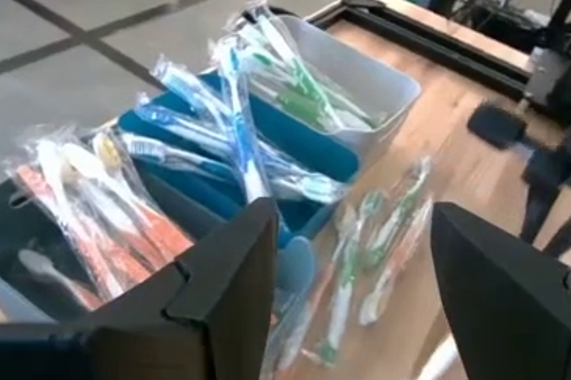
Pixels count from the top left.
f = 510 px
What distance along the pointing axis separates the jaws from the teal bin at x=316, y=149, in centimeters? 34.6 centimeters in the pointing direction.
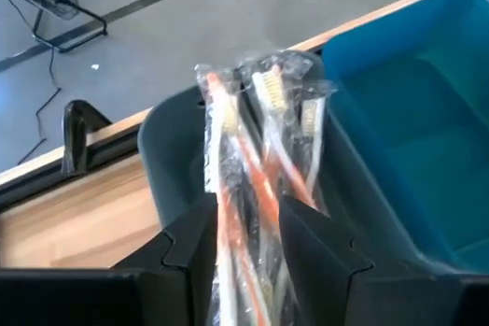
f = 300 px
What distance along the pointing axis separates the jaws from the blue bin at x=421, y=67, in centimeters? 19.7 centimeters in the pointing direction.
